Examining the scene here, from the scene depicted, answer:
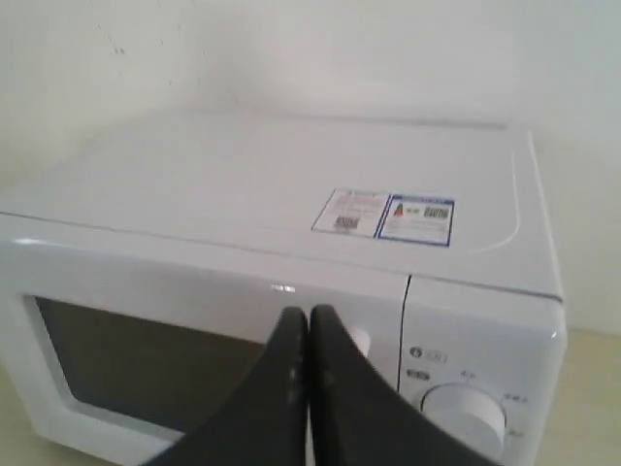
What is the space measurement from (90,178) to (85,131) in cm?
31.3

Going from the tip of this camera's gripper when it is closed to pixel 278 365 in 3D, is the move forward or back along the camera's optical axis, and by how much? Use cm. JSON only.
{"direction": "back", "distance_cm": 3.3}

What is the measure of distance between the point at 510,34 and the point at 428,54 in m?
0.08

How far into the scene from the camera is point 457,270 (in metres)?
0.28

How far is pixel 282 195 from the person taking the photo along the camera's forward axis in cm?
37.5

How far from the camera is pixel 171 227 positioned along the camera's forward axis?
34.2cm

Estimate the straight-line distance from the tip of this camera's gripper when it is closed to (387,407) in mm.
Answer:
48

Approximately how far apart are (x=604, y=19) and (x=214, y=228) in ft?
1.28

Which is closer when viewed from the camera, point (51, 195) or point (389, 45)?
point (51, 195)

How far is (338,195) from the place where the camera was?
36.8cm

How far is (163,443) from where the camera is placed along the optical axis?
41.9cm

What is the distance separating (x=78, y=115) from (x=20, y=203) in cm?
34.5

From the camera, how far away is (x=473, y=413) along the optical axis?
255mm

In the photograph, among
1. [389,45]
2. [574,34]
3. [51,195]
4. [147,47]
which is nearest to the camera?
[51,195]

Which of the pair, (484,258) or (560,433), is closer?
(484,258)

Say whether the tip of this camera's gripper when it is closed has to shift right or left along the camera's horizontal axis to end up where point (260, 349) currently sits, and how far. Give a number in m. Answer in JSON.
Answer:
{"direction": "left", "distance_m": 0.031}

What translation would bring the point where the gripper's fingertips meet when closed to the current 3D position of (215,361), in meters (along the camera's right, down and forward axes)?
(-0.065, 0.073, 0.217)

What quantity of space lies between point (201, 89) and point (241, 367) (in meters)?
0.39

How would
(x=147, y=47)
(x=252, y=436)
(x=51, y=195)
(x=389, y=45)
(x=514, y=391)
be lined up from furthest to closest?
(x=147, y=47) → (x=389, y=45) → (x=51, y=195) → (x=514, y=391) → (x=252, y=436)

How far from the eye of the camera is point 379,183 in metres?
0.38

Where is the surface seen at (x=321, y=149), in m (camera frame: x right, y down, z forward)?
(0.013, -0.060, 0.459)

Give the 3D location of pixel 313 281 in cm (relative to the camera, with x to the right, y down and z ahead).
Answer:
(0.3, 4.0, 27.9)

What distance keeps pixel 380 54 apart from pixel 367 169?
167 mm

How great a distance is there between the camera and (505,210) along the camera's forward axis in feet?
1.10

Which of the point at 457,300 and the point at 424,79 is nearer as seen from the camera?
the point at 457,300

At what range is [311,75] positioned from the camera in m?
0.55

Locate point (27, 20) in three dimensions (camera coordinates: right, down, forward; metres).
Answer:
(-0.372, -0.255, 0.639)
